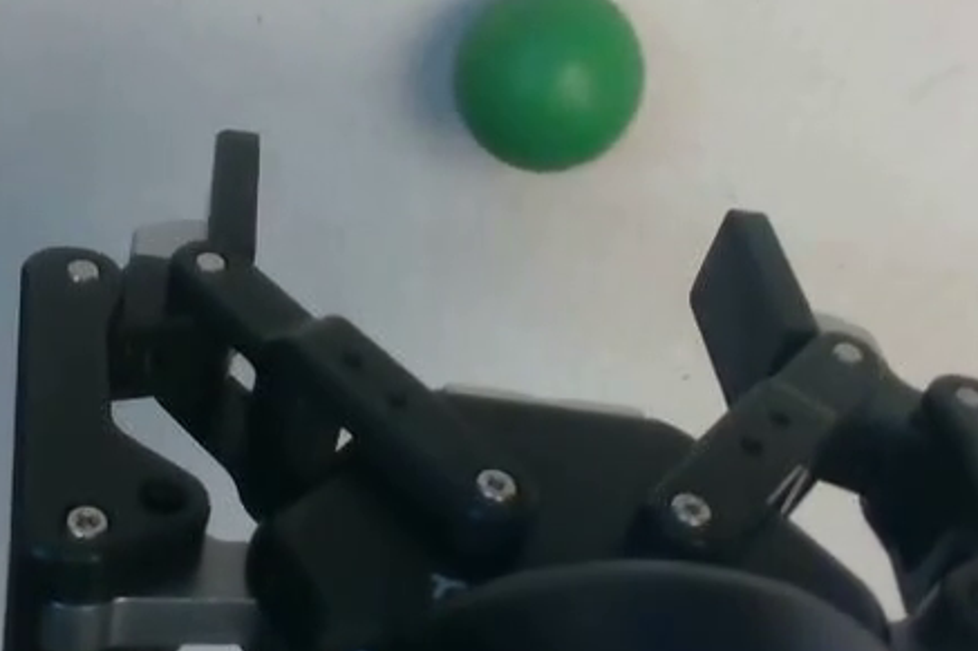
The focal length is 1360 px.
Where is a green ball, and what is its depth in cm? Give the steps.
Position in the image: (551, 59)
Edge pixels: (481, 143), (617, 7)
Span in pixels = sqrt((617 - 481)**2 + (143 - 7)**2) = 192 px
Actual span ~ 4.2 cm
Depth = focal length * actual span / span in pixels = 1360 * 4.2 / 192 = 29.8 cm
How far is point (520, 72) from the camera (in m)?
0.301
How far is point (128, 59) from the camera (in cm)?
34.3
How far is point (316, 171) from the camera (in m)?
0.358
